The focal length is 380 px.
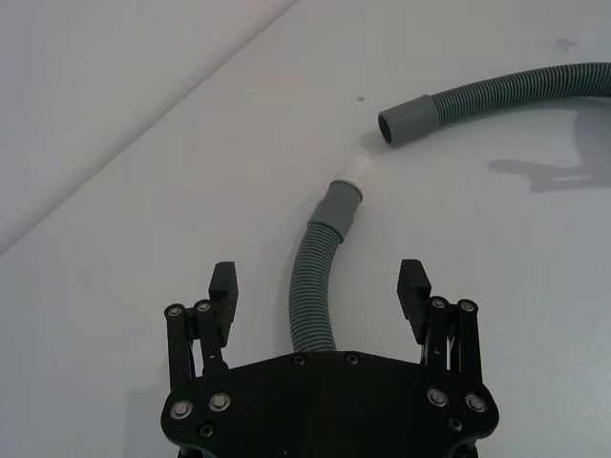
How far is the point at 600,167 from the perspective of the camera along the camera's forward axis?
25.4 cm

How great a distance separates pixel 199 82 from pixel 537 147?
0.944 feet

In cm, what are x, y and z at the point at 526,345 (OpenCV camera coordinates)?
(11.6, 6.1, 19.4)

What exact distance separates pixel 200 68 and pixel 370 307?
10.53 inches

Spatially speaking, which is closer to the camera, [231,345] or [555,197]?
[231,345]

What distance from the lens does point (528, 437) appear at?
17.2 cm

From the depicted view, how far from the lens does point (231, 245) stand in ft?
0.781

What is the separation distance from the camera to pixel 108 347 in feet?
0.675

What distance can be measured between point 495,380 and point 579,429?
0.127 ft

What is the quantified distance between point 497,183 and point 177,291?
22.1cm

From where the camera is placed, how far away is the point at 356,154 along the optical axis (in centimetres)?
27.7

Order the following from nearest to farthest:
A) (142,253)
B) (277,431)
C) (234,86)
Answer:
(277,431), (142,253), (234,86)

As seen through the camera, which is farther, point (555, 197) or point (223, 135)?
point (223, 135)

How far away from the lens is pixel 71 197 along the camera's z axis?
0.268 m

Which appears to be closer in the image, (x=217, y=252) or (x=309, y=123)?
(x=217, y=252)

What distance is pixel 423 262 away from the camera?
8.84 inches

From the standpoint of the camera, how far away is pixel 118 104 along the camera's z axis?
286 millimetres

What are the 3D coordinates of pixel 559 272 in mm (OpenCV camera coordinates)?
(148, 25, 216)

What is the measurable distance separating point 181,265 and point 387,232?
0.425ft

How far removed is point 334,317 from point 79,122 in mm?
224

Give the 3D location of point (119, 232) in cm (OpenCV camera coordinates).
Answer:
(-12.3, 0.2, 24.8)

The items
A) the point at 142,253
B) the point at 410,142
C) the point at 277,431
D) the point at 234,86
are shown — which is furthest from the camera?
the point at 234,86

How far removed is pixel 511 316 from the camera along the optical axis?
20.4 centimetres
